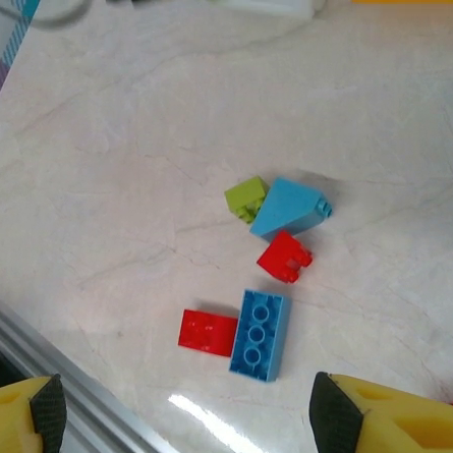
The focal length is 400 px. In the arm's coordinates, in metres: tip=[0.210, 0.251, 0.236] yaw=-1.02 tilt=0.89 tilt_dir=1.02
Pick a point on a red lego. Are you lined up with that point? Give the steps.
Red lego: at (285, 255)
Spot straight below the gripper: (345, 378)
Offset right in the image ≈ -0.027 m
Offset up in the image ≈ 0.087 m
Image right, in the arm's axes = (cos(yaw), sin(yaw)) = (cos(-1.02), sin(-1.02)) = (0.523, -0.852)
Image up, in the arm's axes = (-sin(yaw), cos(yaw)) = (0.852, 0.523)
Move = offset right · image right + offset up · image up = -0.027 · (0.523, -0.852) + 0.087 · (0.852, 0.523) = (0.060, 0.069) m
New position = tip + move = (0.210, 0.251) + (0.060, 0.069) = (0.270, 0.320) m
Length of the move = √(0.060² + 0.069²) = 0.091 m
Lined up (within 0.02 m)? 0.091 ≥ 0.02, so no
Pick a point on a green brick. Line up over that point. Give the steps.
Green brick: at (244, 199)
Spot straight below the gripper: (345, 378)
Offset right in the image ≈ -0.054 m
Offset up in the image ≈ 0.136 m
Image right, in the arm's axes = (cos(yaw), sin(yaw)) = (cos(-1.02), sin(-1.02)) = (0.523, -0.852)
Image up, in the arm's axes = (-sin(yaw), cos(yaw)) = (0.852, 0.523)
Move = offset right · image right + offset up · image up = -0.054 · (0.523, -0.852) + 0.136 · (0.852, 0.523) = (0.088, 0.117) m
New position = tip + move = (0.210, 0.251) + (0.088, 0.117) = (0.298, 0.368) m
Length of the move = √(0.088² + 0.117²) = 0.146 m
Lined up to begin with (within 0.02 m)? 0.146 ≥ 0.02, so no
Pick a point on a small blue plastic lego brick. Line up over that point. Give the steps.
Small blue plastic lego brick: at (261, 333)
Spot straight below the gripper: (345, 378)
Offset right in the image ≈ -0.056 m
Offset up in the image ≈ 0.033 m
Image right, in the arm's axes = (cos(yaw), sin(yaw)) = (cos(-1.02), sin(-1.02)) = (0.523, -0.852)
Image up, in the arm's axes = (-sin(yaw), cos(yaw)) = (0.852, 0.523)
Move = offset right · image right + offset up · image up = -0.056 · (0.523, -0.852) + 0.033 · (0.852, 0.523) = (-0.001, 0.065) m
New position = tip + move = (0.210, 0.251) + (-0.001, 0.065) = (0.209, 0.316) m
Length of the move = √((-0.001)² + 0.065²) = 0.065 m
Lined up to begin with (within 0.02 m)? 0.065 ≥ 0.02, so no
